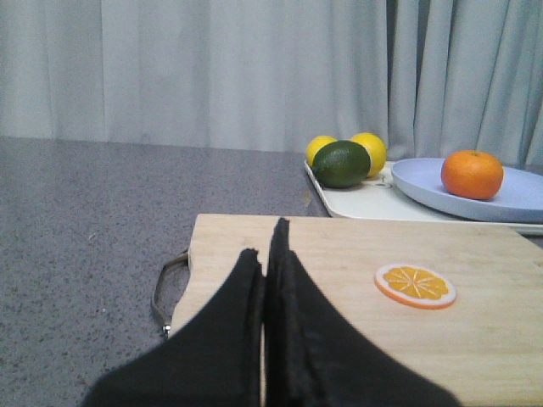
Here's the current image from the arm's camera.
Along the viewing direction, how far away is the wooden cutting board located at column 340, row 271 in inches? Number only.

12.8

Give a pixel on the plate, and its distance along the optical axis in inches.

column 518, row 192, 24.4 inches

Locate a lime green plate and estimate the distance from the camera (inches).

not found

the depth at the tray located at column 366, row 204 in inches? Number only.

20.7

